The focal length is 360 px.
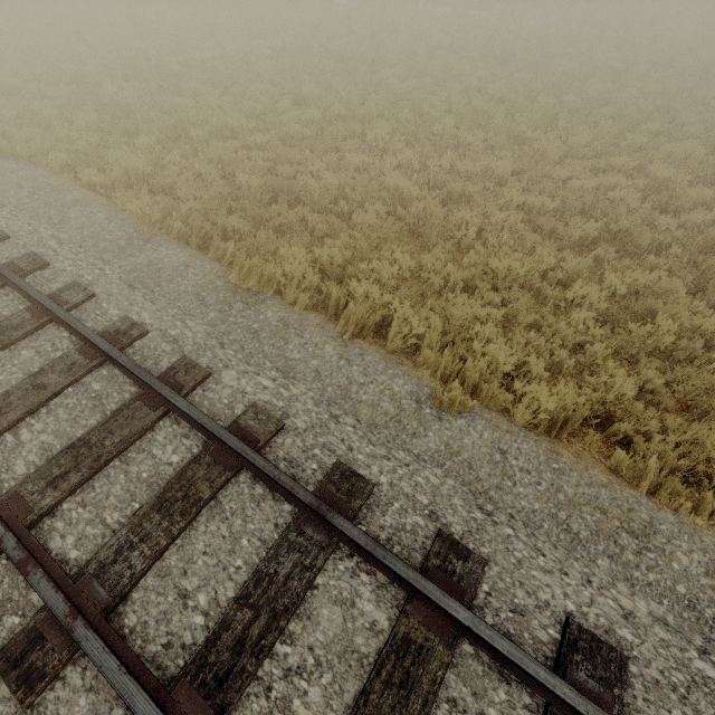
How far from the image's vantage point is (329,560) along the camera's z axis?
2.91 meters

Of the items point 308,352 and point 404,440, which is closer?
point 404,440

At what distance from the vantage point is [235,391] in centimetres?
387

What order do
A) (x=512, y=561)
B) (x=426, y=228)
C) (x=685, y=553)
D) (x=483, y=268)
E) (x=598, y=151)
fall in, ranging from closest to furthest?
(x=512, y=561), (x=685, y=553), (x=483, y=268), (x=426, y=228), (x=598, y=151)

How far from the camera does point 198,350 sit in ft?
13.8

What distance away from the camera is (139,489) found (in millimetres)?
3189

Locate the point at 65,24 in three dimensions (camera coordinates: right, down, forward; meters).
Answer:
(-12.41, -14.17, 15.19)

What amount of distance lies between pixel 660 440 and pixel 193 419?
5.18 metres

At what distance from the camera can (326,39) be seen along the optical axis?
624 inches

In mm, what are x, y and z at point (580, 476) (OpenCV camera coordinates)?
(2262, 1208, 3629)

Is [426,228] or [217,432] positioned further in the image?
[426,228]

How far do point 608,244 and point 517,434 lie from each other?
4977 millimetres

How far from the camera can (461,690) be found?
246 cm

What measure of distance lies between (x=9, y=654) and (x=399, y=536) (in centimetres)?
283

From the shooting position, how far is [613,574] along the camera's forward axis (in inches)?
121

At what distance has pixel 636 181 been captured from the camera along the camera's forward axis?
825cm

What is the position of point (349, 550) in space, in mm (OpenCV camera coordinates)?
(-69, 1598, 2965)

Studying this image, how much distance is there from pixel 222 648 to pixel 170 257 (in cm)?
506

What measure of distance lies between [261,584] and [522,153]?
1071cm

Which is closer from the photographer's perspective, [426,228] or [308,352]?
[308,352]

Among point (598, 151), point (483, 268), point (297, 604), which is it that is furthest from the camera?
point (598, 151)

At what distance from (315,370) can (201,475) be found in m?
1.66

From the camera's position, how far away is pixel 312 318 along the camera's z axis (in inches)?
194
